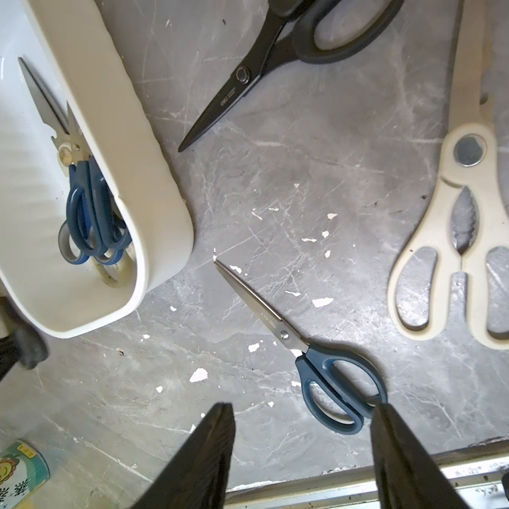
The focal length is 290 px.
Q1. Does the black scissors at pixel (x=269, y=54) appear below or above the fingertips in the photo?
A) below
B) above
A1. B

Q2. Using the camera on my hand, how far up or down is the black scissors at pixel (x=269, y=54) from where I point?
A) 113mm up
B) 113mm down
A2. A

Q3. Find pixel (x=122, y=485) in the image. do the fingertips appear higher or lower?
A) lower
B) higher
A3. B

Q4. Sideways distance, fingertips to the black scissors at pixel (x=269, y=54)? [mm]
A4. 17mm left

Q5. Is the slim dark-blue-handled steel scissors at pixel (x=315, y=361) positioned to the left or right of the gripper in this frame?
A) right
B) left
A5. A

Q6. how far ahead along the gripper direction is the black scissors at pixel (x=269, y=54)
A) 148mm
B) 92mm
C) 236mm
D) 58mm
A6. A

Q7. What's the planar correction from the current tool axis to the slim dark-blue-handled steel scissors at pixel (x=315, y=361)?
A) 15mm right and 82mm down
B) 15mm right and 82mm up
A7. A

